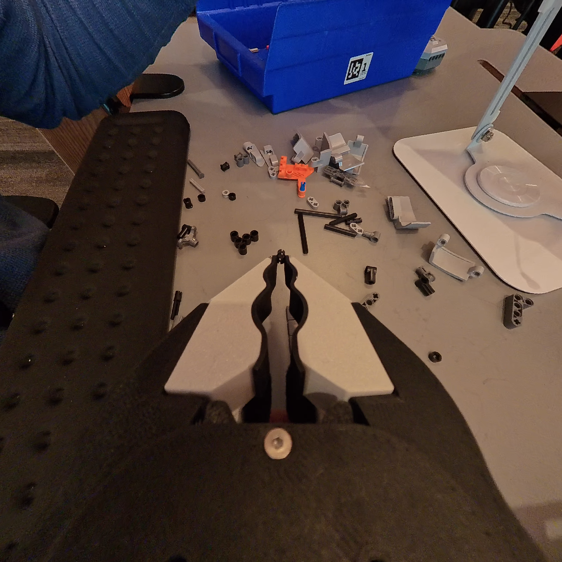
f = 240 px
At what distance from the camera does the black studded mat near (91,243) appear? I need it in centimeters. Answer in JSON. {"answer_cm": 18.6}
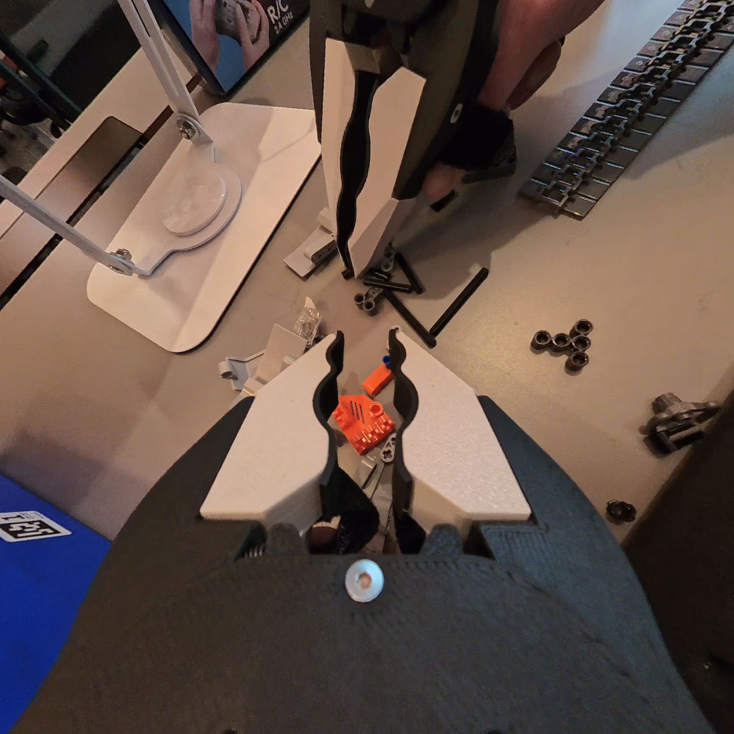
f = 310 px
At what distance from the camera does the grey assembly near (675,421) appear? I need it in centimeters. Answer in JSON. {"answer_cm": 12.5}
